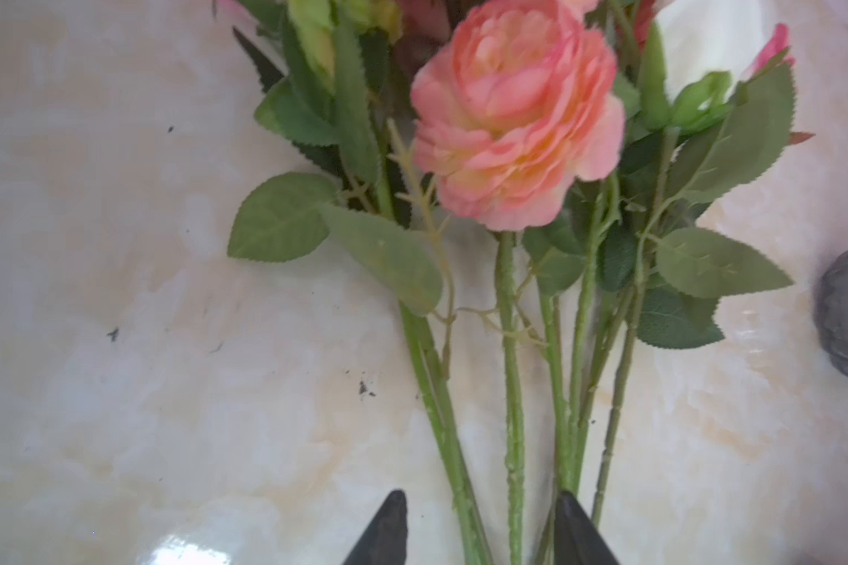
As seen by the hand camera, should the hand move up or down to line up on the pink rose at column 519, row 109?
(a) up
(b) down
(a) up
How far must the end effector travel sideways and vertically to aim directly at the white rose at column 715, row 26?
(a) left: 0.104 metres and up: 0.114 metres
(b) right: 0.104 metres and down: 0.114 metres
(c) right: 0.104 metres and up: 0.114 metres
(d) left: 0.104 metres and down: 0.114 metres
(c) right: 0.104 metres and up: 0.114 metres
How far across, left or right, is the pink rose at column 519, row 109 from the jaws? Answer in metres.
right: 0.014 metres
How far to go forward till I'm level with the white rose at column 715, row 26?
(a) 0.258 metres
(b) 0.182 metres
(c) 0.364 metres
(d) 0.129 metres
(d) 0.129 metres
